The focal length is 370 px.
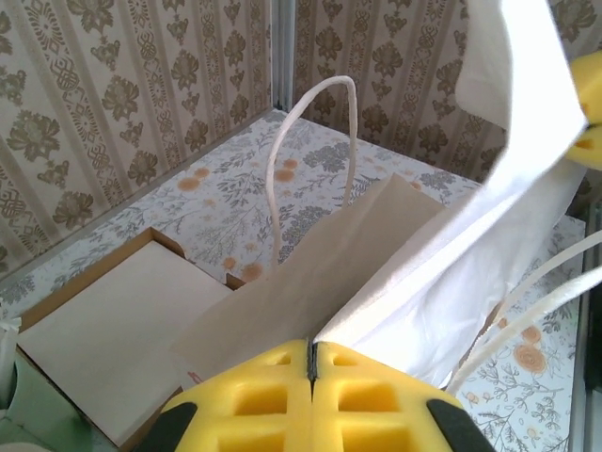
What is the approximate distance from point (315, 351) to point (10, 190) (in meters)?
0.587

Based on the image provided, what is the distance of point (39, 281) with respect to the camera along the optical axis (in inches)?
20.40

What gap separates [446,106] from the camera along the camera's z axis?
2.476 feet

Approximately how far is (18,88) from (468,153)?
0.790m

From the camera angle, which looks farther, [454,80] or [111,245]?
[454,80]

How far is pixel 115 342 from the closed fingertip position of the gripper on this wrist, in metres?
0.402

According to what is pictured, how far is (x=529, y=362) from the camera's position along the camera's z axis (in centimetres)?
47.2

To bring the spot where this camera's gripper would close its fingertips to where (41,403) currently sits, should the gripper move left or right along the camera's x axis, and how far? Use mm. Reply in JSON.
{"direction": "left", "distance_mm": 219}

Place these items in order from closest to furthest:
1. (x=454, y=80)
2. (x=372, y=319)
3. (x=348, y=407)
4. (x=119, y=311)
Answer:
(x=348, y=407) → (x=372, y=319) → (x=119, y=311) → (x=454, y=80)

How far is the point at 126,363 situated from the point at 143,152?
1.327ft

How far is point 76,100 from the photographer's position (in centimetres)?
52.6

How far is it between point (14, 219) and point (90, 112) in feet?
0.623

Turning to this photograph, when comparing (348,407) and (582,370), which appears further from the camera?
(582,370)

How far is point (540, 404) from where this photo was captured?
435 millimetres

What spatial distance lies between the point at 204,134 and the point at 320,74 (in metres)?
0.314

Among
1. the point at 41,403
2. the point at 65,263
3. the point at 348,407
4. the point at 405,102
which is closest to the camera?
the point at 348,407

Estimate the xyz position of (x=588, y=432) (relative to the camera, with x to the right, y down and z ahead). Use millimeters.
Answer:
(324, 235, 416)

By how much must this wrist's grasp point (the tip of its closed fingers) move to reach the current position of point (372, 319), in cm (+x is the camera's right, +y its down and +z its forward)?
(1.6, -1.0, 0.4)

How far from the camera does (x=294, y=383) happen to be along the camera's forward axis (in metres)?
0.070

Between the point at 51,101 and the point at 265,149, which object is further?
the point at 265,149

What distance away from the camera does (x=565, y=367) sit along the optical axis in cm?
47.0

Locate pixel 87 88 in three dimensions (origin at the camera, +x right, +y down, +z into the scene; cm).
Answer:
(-31.8, -20.3, 53.1)

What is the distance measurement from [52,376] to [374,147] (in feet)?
2.265

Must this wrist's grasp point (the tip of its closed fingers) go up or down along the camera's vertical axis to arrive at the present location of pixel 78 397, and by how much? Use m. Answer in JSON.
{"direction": "down", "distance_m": 0.140}

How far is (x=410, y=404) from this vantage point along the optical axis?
6.3cm

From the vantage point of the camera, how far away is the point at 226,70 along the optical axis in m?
0.765

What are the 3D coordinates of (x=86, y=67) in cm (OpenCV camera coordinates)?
(-31.2, -22.8, 51.9)
